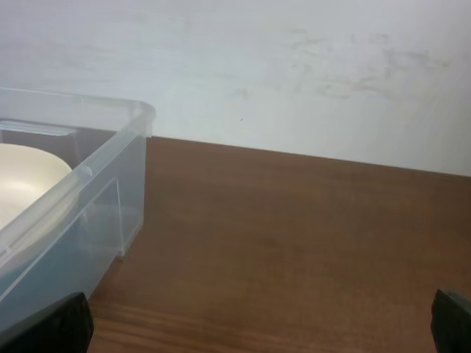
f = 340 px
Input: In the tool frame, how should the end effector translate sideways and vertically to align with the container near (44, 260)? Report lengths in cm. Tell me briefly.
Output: Move 12.9 centimetres left and 5.5 centimetres down.
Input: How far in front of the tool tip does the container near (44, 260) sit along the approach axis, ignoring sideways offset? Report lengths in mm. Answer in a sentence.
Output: For the fingertips to be even with the container near (44, 260), the arm must advance 96 millimetres.
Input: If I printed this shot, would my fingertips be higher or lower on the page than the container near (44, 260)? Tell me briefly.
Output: The fingertips are lower in the shot.
